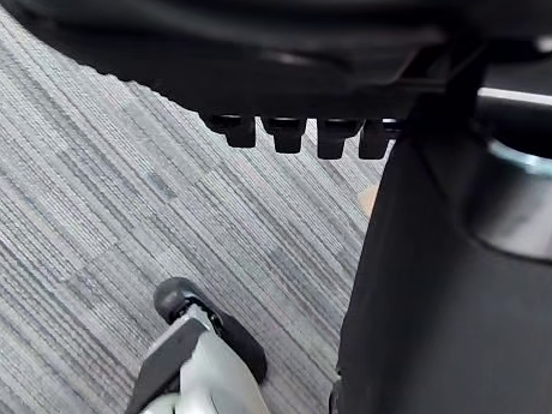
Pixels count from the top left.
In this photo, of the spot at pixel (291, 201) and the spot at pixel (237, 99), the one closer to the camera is the spot at pixel (237, 99).
